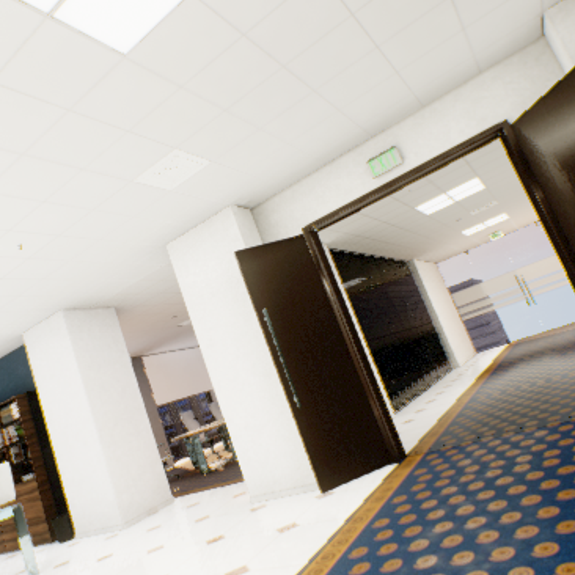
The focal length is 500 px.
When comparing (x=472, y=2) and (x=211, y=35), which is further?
(x=472, y=2)

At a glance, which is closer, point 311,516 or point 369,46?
point 369,46

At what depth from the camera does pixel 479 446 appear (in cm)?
456

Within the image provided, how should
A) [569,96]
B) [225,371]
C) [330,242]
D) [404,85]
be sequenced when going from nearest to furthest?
[569,96], [404,85], [225,371], [330,242]

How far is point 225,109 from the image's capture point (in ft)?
11.8

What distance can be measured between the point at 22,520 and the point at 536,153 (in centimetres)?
613

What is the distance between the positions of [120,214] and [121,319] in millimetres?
4323

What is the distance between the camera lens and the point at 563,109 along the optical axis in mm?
4064

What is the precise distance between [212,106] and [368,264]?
781 cm

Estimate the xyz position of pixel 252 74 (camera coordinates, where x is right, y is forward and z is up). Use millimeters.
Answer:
(-252, 3334, 1387)

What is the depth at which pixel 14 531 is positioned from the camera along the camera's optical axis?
7033mm

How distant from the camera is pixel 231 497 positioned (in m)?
5.90

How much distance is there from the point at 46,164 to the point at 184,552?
332cm

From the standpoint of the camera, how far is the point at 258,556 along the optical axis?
3.45 metres

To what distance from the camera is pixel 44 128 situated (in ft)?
9.69

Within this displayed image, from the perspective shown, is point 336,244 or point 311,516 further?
point 336,244

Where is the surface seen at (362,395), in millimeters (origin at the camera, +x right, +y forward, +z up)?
(702, 5082, -1070)

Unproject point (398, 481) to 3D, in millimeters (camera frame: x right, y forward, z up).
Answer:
(882, 4255, -1604)

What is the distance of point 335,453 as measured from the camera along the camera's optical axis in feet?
15.8

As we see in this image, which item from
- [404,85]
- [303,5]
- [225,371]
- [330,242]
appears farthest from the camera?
[330,242]

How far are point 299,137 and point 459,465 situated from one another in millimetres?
3009

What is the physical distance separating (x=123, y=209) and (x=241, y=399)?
7.60ft

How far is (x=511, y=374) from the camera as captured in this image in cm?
859
